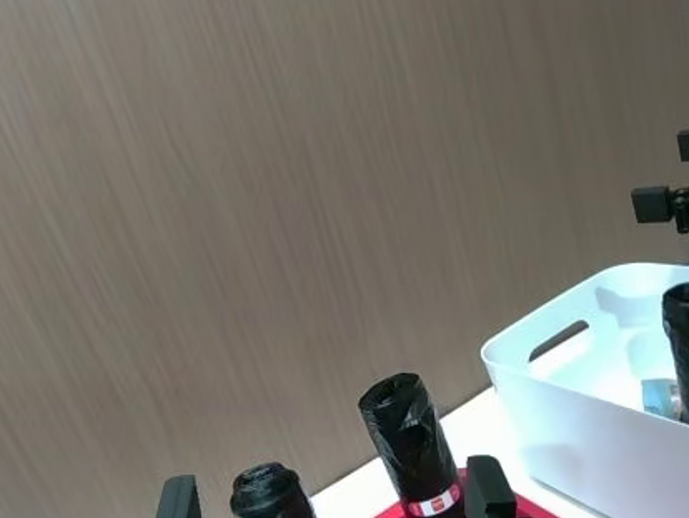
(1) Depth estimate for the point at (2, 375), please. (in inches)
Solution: 18.2 in
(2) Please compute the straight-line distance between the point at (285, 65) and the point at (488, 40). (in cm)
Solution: 21.6 cm
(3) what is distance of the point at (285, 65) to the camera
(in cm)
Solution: 54.4 cm
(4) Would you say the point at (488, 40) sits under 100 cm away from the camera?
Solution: yep
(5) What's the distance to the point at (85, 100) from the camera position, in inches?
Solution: 18.6 in
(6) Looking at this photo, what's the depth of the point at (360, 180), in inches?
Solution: 23.3 in
